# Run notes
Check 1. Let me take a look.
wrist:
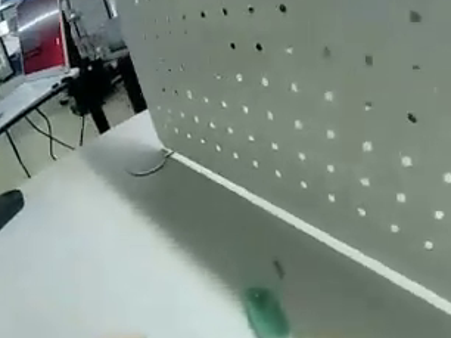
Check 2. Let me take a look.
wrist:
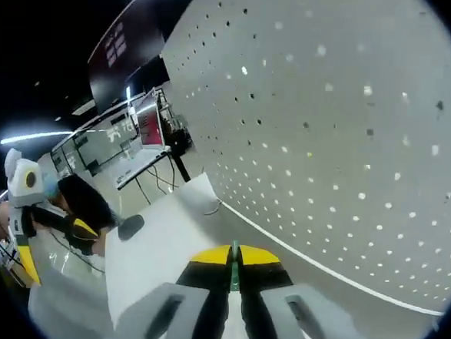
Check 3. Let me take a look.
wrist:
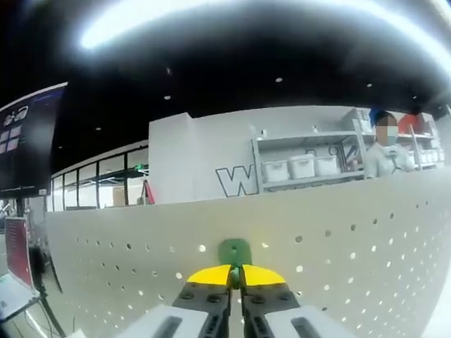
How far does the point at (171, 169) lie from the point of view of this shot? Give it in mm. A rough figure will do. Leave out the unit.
2696

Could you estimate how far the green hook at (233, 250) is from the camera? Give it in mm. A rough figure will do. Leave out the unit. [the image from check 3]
120

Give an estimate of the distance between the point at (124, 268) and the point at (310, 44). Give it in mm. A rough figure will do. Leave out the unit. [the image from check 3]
2475

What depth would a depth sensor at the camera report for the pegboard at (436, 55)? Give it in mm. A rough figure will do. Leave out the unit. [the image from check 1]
109

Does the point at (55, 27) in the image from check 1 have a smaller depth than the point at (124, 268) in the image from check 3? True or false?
False

